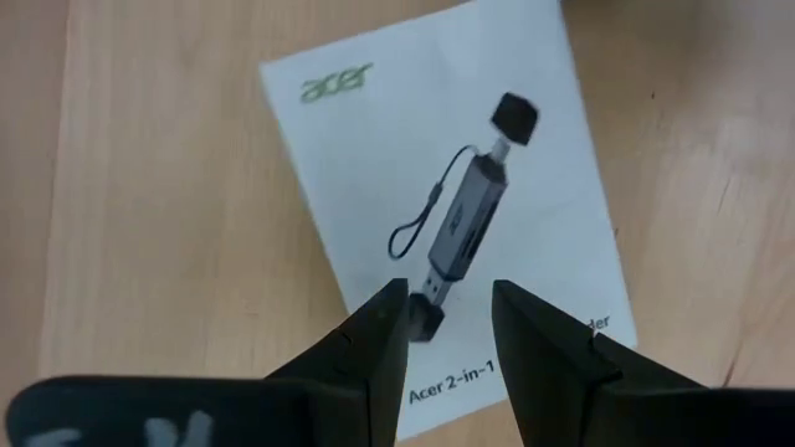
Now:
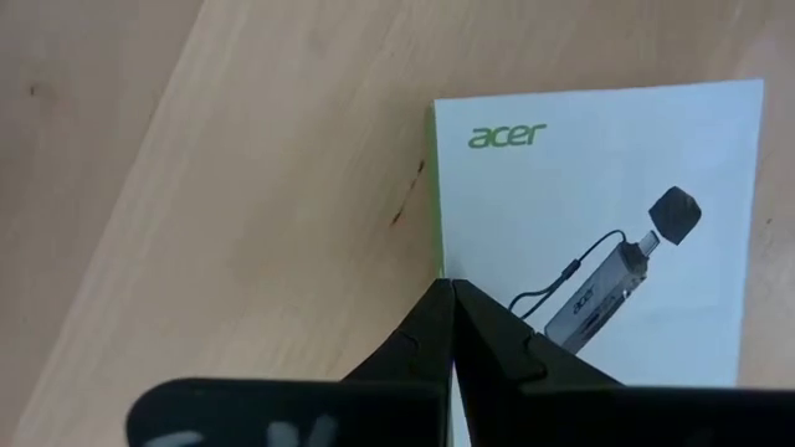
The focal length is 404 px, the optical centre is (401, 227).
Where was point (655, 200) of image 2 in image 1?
[494, 108]
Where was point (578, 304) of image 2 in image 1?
[452, 225]
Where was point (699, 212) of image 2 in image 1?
[536, 111]
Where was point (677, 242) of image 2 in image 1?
[525, 144]
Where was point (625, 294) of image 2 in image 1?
[494, 204]
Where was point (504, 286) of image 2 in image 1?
[379, 227]
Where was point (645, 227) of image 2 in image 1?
[492, 137]
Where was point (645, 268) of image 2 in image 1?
[504, 175]
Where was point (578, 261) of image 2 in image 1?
[440, 183]
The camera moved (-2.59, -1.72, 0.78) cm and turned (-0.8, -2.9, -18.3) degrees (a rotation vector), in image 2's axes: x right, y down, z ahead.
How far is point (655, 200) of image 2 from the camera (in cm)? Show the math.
In image 1: (494, 108)
Lens distortion: small
With the camera's turn undone = (494, 108) rotated by (0.8, 2.9, 18.3) degrees = (550, 139)
Disparity in x = 550 - 655 = -105 px
Pixels from centre = 550 - 401 = 149 px
Depth = (focal length × move right - pixels from centre × move ahead) / disparity = (404 × (-2.59) - 149 × 0.78) / (-105) = (-1046.36 - 116.22) / (-105) = -1162.58 / (-105) = 11.1 cm
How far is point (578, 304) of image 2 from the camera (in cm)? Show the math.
In image 1: (452, 225)
Lens distortion: small
With the camera's turn undone = (452, 225) rotated by (0.8, 2.9, 18.3) degrees = (471, 239)
Disparity in x = 471 - 578 = -107 px
Pixels from centre = 471 - 401 = 70 px
Depth = (focal length × move right - pixels from centre × move ahead) / disparity = (404 × (-2.59) - 70 × 0.78) / (-107) = (-1046.36 - 54.6) / (-107) = -1100.96 / (-107) = 10.3 cm
